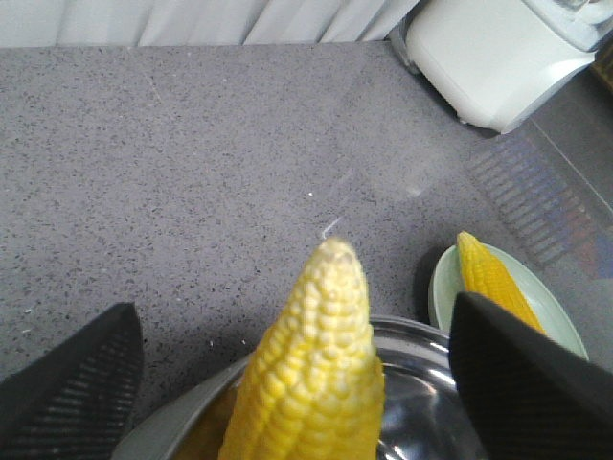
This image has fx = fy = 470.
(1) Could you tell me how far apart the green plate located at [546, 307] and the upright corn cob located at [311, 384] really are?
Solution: Roughly 0.487 m.
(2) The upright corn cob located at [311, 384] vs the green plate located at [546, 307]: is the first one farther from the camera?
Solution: no
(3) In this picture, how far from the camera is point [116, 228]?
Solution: 0.305 m.
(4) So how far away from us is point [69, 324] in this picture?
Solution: 0.266 m.
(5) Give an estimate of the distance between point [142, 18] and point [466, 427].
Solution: Just about 0.365 m.
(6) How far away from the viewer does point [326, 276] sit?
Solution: It's about 0.101 m away.
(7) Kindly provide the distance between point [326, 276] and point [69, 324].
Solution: That's roughly 0.218 m.
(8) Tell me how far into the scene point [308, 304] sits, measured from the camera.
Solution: Somewhere near 0.095 m.
